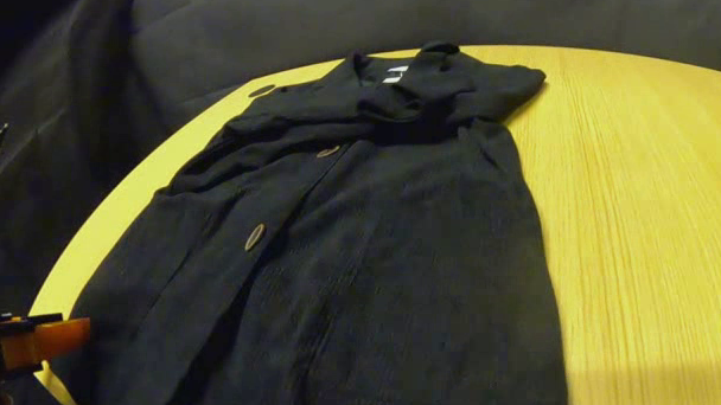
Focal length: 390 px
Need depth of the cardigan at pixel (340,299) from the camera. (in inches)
7.8 in

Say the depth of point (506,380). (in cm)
13.7 cm

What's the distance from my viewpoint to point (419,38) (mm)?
813 mm

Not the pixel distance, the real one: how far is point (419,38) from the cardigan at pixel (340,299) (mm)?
787 mm

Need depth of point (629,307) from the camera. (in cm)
15.0 cm

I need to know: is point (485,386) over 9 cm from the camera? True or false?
True

